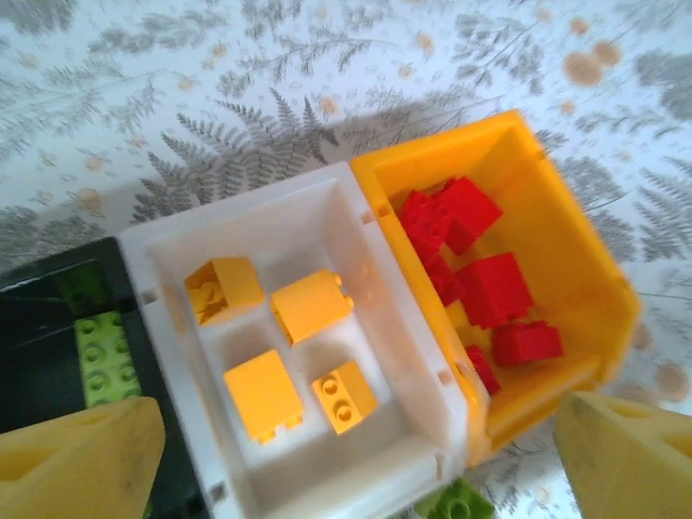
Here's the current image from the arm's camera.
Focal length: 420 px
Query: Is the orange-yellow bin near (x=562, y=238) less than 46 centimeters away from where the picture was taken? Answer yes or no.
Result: Yes.
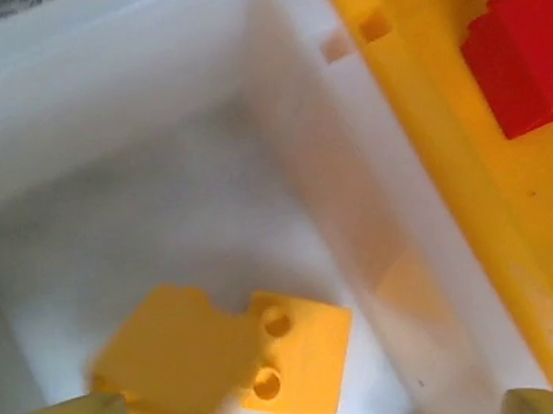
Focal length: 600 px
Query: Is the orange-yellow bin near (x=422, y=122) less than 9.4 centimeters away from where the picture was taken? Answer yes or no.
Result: No.
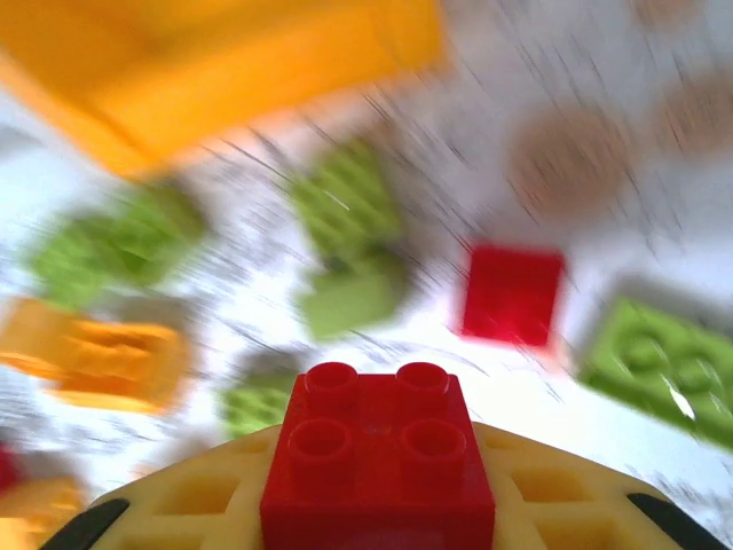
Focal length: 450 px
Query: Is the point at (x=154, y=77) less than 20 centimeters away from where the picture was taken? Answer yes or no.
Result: Yes.
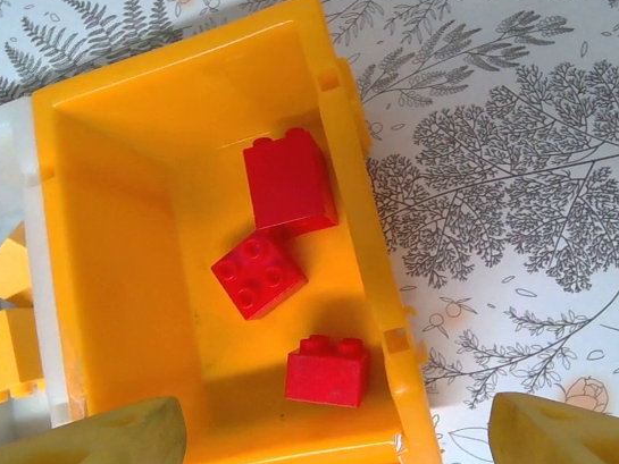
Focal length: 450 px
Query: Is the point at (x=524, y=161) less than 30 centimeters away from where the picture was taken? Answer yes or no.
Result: Yes.
